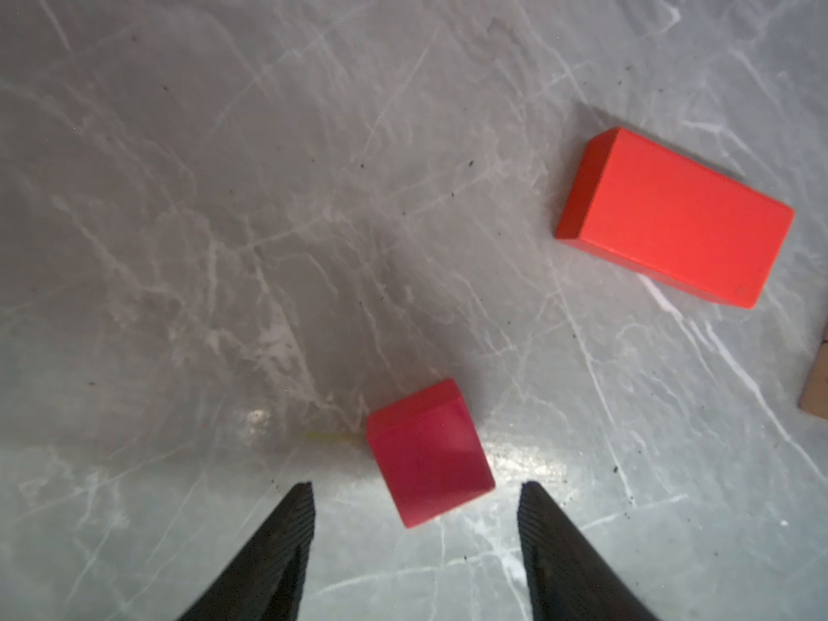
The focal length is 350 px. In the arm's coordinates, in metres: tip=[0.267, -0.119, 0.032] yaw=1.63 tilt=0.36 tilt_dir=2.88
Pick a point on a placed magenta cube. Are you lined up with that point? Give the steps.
Placed magenta cube: pixel (425, 443)
Spot straight below the gripper: (411, 487)
Error right in the picture: about 0.004 m
Error up in the picture: about 0.013 m
Picture right, in the arm's axes = (cos(yaw), sin(yaw)) = (cos(1.63), sin(1.63)) = (-0.059, 0.998)
Picture up, in the arm's axes = (-sin(yaw), cos(yaw)) = (-0.998, -0.059)
Move = error right * picture right + error up * picture up = 0.004 * (-0.059, 0.998) + 0.013 * (-0.998, -0.059) = (-0.013, 0.003) m
New position = tip + move = (0.267, -0.119) + (-0.013, 0.003) = (0.254, -0.116) m
Length of the move = sqrt((-0.013)^2 + 0.003^2) = 0.013 m
Lined up (within 0.02 m)? 0.013 < 0.02, so yes
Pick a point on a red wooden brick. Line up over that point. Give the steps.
Red wooden brick: pixel (655, 214)
Spot straight below the gripper: (411, 487)
Error right in the picture: about 0.068 m
Error up in the picture: about 0.072 m
Picture right, in the arm's axes = (cos(yaw), sin(yaw)) = (cos(1.63), sin(1.63)) = (-0.059, 0.998)
Picture up, in the arm's axes = (-sin(yaw), cos(yaw)) = (-0.998, -0.059)
Move = error right * picture right + error up * picture up = 0.068 * (-0.059, 0.998) + 0.072 * (-0.998, -0.059) = (-0.076, 0.064) m
New position = tip + move = (0.267, -0.119) + (-0.076, 0.064) = (0.191, -0.055) m
Length of the move = sqrt((-0.076)^2 + 0.064^2) = 0.099 m
Lined up before the move (within 0.02 m)? 0.099 >= 0.02, so no
